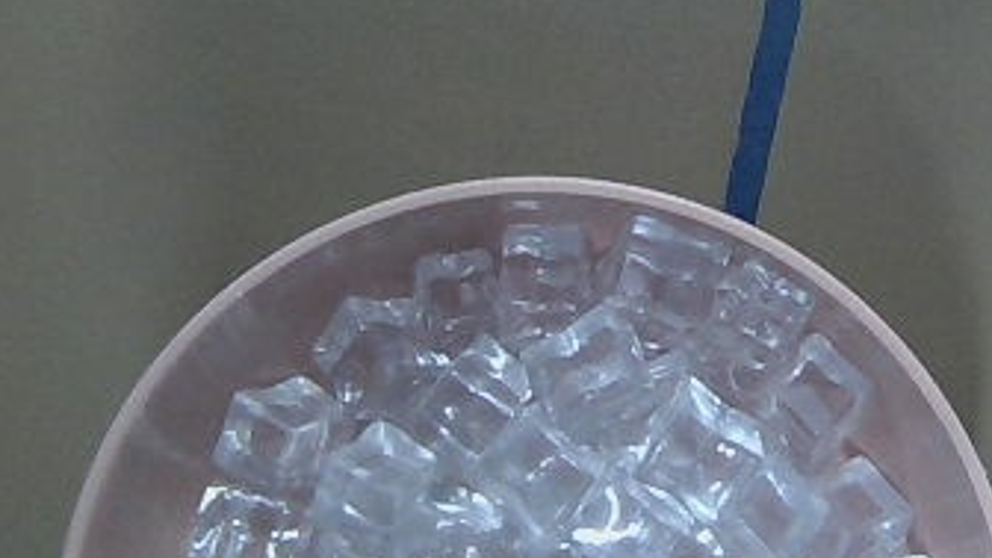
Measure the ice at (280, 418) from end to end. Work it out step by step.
Physical span ≈ 2.7 cm
Edges: (257, 489), (294, 377)
Apparent span = sqrt((294 - 257)^2 + (489 - 377)^2) = 118 px
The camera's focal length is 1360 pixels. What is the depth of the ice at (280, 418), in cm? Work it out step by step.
Depth = focal length * physical span / apparent span = 1360 * 2.7 / 118 = 31.1 cm
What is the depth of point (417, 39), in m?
0.378
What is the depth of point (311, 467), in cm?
32.7
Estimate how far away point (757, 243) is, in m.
0.281
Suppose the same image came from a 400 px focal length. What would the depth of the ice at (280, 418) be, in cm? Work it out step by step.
Depth = focal length * physical span / apparent span = 400 * 2.7 / 118 = 9.2 cm
